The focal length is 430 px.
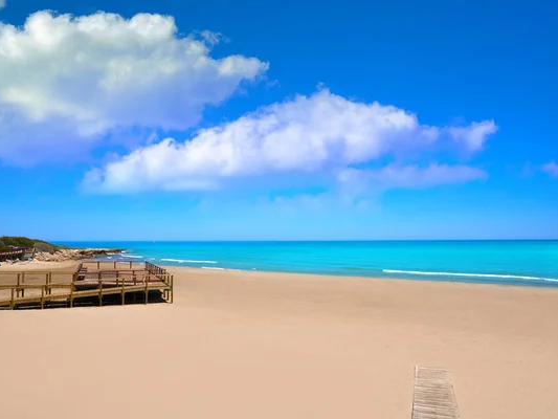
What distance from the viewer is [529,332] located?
16918mm

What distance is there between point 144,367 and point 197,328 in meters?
4.78

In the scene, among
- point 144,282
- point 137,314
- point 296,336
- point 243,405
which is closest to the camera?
point 243,405

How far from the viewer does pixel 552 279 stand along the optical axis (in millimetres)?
39936

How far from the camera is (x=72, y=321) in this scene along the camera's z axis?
16.1 metres

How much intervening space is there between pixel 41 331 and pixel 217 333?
5784 millimetres

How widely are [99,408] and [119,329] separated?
6908mm

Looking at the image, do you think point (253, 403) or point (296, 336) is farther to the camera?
point (296, 336)

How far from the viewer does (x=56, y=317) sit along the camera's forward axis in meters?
16.5

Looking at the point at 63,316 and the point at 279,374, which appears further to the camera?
the point at 63,316

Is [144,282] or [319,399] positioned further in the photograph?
[144,282]

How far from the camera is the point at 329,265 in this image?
60.0 metres

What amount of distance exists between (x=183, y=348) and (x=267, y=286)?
19997 mm

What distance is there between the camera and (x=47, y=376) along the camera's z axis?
9.79 meters

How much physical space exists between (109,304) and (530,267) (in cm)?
5202

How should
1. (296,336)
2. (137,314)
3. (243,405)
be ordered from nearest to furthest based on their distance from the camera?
(243,405)
(296,336)
(137,314)

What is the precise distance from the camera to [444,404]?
29.1 ft

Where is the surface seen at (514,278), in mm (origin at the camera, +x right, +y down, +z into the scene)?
(22627, 6609, 41012)

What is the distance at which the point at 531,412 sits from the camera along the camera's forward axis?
8.95m

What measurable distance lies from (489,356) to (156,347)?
10.1 meters

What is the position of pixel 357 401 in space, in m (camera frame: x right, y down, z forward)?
(1.69, 4.13, 9.14)

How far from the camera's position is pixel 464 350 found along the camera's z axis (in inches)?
541

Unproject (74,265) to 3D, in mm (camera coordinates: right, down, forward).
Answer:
(-24994, 6885, 51937)
